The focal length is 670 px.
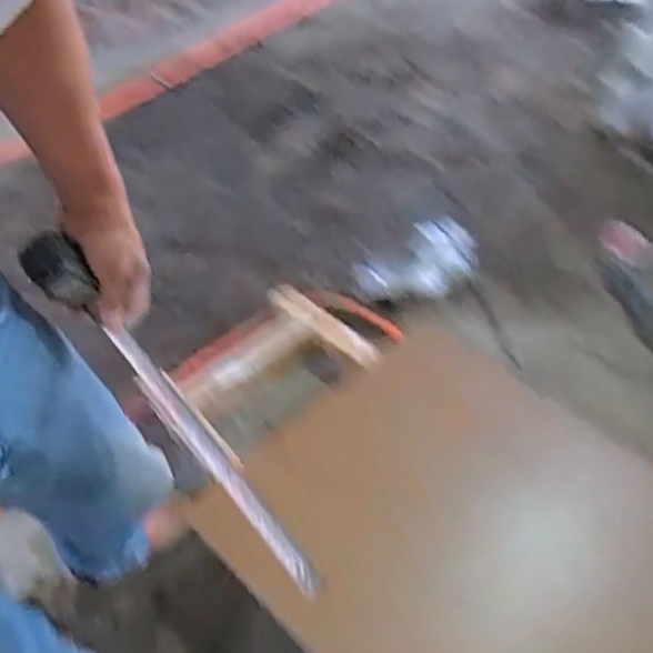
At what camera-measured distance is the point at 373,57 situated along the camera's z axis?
2.150 m

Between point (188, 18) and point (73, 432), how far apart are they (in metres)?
1.851

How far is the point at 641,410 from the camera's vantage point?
1.306 metres

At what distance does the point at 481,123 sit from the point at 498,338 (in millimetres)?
737

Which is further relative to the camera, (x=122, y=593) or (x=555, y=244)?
(x=555, y=244)

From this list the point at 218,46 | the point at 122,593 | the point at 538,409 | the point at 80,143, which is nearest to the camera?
the point at 80,143

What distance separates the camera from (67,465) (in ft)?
2.075

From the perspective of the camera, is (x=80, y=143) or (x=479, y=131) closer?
(x=80, y=143)

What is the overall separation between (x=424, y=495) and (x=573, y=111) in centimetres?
118.0

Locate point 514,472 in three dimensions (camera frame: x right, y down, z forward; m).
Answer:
(0.344, 0.267, 1.233)

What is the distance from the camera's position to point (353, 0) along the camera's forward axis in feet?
7.571

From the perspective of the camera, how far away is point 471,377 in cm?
136.4

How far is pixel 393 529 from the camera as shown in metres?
1.177

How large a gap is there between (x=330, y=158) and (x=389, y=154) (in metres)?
0.161

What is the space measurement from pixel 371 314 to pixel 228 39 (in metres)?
1.178

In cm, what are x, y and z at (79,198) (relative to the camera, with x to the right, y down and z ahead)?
(-21.2, -11.0, 57.8)

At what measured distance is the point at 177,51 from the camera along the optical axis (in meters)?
2.075

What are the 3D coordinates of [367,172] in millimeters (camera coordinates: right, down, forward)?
(108, -409, 1794)

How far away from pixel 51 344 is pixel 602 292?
49.34 inches

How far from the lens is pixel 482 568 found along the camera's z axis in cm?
112.3

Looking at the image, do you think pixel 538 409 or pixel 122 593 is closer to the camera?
pixel 122 593

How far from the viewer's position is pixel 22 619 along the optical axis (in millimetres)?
671

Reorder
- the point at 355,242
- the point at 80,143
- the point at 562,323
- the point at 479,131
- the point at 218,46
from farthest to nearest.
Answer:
the point at 218,46
the point at 479,131
the point at 355,242
the point at 562,323
the point at 80,143
